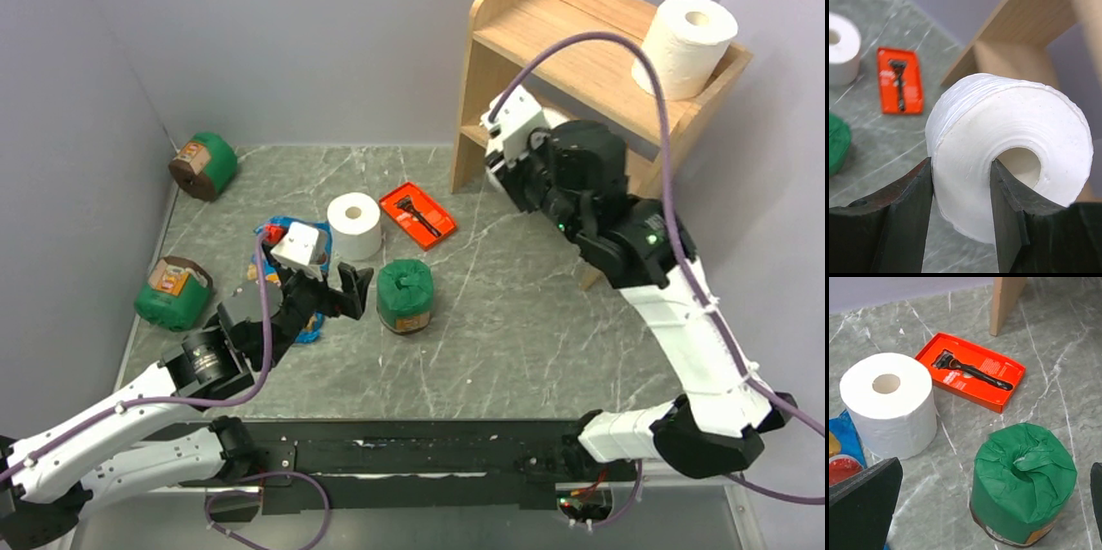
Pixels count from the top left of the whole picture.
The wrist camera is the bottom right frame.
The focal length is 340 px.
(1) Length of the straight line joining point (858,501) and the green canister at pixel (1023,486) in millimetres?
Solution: 256
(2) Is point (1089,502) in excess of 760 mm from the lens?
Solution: Nope
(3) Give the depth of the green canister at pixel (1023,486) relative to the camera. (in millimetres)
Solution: 345
